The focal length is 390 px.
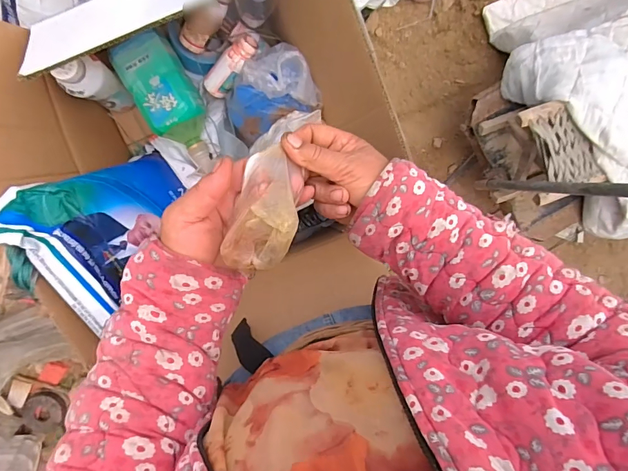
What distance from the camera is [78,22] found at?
556mm

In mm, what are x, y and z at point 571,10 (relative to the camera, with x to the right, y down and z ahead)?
(786, -689, 1206)

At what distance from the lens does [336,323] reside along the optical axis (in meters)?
0.464

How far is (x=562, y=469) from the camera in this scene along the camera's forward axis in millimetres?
189

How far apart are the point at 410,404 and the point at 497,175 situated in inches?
39.40

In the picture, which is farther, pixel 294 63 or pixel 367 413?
pixel 294 63

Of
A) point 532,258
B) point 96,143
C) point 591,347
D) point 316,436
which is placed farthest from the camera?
point 96,143

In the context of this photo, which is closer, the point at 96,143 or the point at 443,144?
the point at 96,143

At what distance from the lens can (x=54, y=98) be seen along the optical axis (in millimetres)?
588

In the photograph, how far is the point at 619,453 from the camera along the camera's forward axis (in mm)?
187

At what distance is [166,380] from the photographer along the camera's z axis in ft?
0.997

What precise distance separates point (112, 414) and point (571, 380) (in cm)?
30.6

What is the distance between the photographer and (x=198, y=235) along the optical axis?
31.3 centimetres

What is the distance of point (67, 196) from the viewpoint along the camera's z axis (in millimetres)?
486

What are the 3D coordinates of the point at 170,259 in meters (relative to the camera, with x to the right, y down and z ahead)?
(-0.110, 0.018, 0.303)

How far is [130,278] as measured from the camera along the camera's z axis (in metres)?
0.317

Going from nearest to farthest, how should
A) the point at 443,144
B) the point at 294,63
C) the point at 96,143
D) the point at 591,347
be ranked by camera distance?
the point at 591,347, the point at 294,63, the point at 96,143, the point at 443,144

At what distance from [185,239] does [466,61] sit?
1.273 metres

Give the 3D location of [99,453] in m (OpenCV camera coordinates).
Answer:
(-0.154, 0.156, 0.283)

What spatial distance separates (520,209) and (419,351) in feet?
3.233

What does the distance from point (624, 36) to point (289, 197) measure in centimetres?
99.8

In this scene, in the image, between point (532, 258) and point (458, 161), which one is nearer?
point (532, 258)

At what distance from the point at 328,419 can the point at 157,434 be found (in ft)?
0.425
